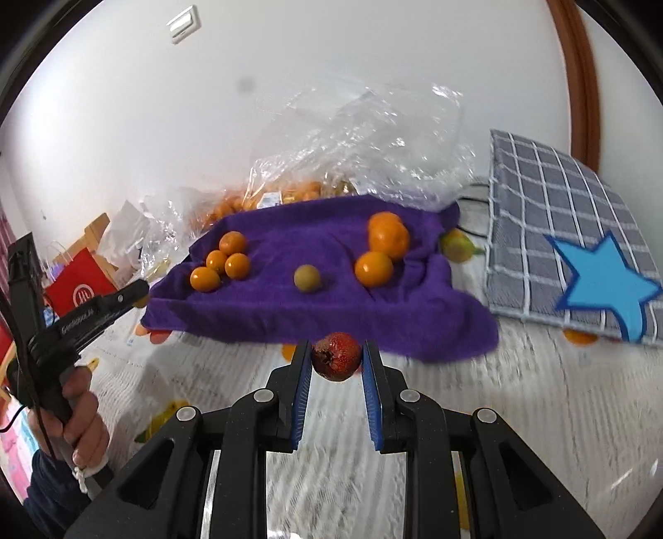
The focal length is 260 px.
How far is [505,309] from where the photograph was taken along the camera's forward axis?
16.6 cm

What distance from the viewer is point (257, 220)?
38.4cm

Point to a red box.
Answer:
(83, 286)

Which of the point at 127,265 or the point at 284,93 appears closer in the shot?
the point at 284,93

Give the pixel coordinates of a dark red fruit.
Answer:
(336, 362)

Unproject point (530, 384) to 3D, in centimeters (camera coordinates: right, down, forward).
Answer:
(13.5, 7.1, 12.9)

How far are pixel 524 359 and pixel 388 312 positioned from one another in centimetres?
11.2

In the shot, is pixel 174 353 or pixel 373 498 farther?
pixel 174 353

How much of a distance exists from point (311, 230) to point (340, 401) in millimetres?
247

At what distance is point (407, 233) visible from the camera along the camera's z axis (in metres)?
0.243

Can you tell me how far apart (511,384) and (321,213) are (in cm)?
31.0

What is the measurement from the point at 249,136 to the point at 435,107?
15.82 inches

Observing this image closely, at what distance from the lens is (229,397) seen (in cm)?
18.2

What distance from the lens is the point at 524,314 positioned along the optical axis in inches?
6.16

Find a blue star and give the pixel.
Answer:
(602, 280)

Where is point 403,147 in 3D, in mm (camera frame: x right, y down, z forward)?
(93, -187, 312)

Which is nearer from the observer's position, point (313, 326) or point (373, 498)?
point (373, 498)

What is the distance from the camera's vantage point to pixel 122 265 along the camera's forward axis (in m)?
0.570

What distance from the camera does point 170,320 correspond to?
10.04 inches

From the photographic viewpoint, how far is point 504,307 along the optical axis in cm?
16.7
